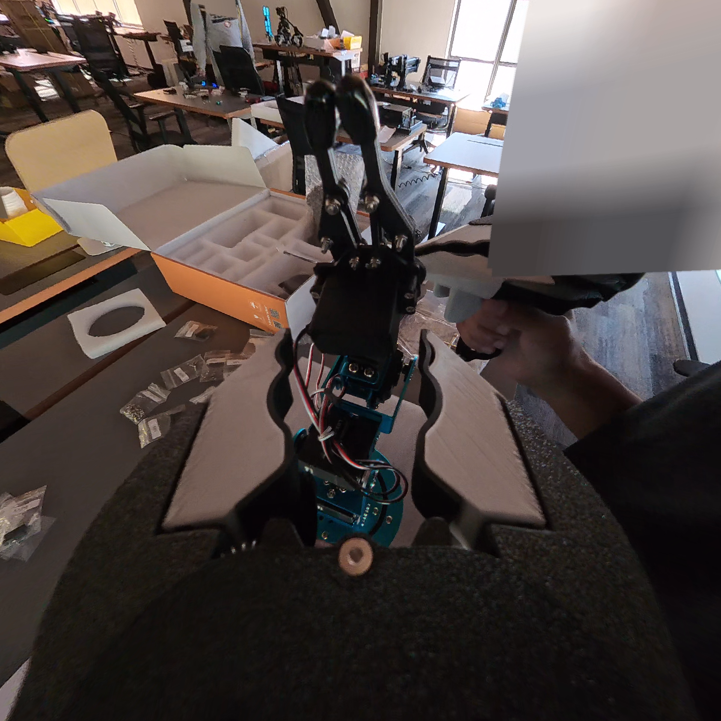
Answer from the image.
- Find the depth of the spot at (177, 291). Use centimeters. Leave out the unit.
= 58.6
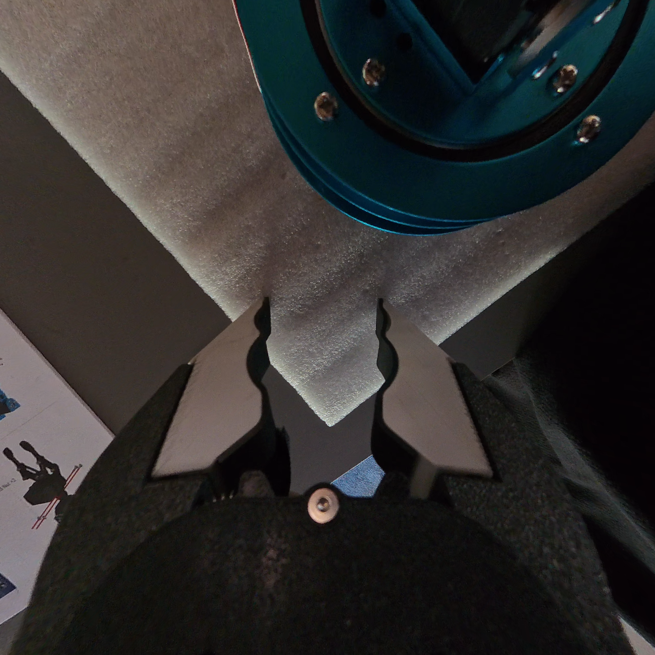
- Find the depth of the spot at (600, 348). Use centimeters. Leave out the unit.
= 15.1
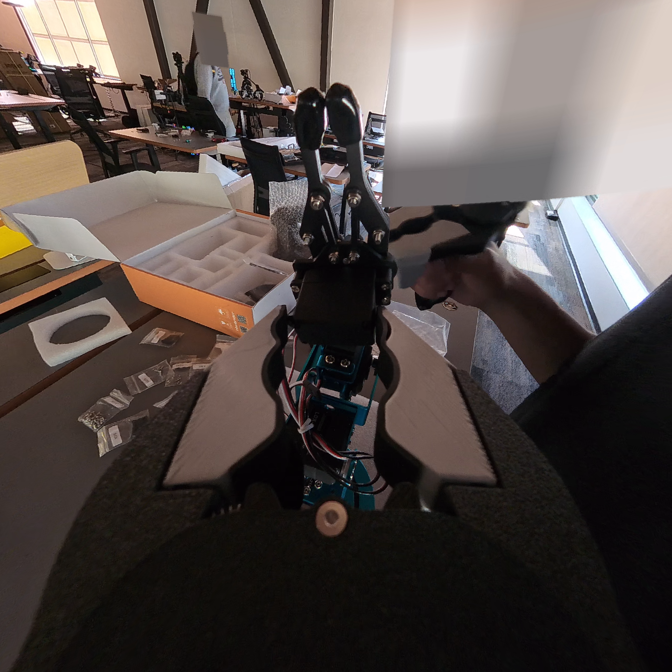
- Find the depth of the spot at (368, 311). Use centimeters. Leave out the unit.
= 13.5
